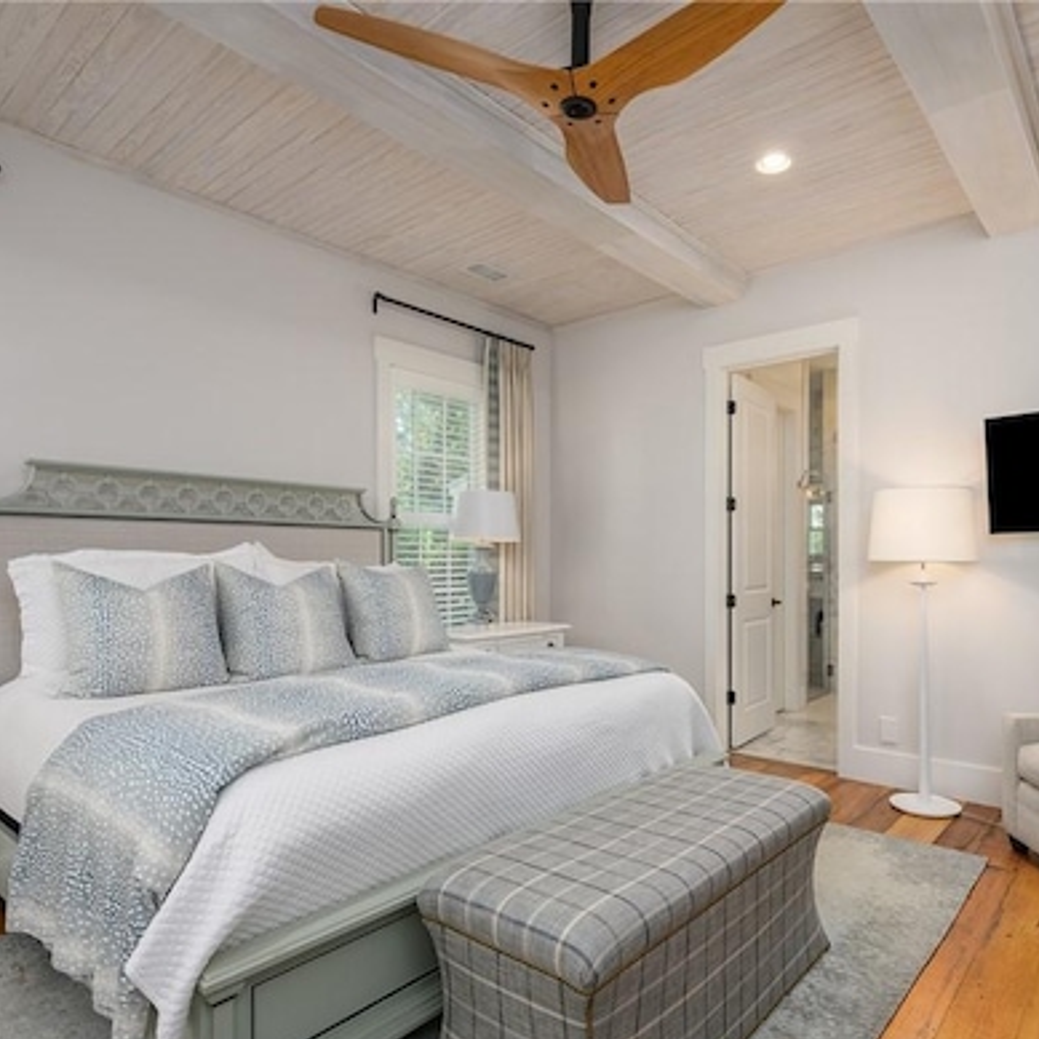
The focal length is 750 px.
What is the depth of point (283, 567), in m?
3.223
